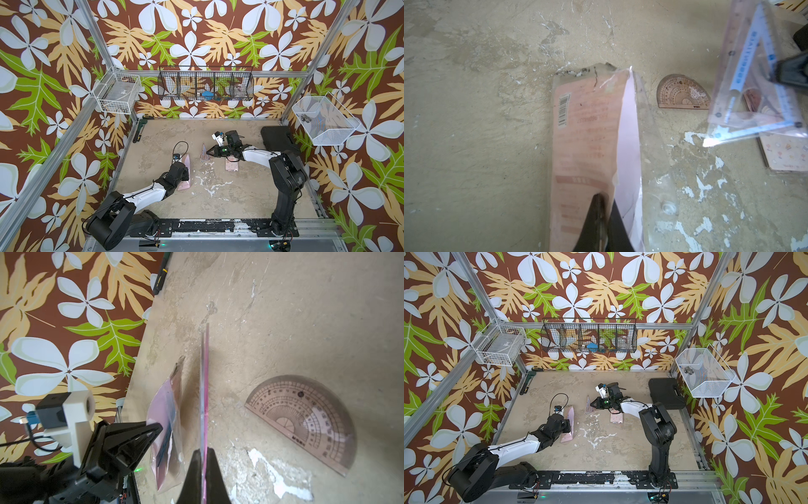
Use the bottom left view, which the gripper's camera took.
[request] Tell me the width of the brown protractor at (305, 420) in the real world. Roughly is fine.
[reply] 5cm
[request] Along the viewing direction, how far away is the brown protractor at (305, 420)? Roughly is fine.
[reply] 13cm
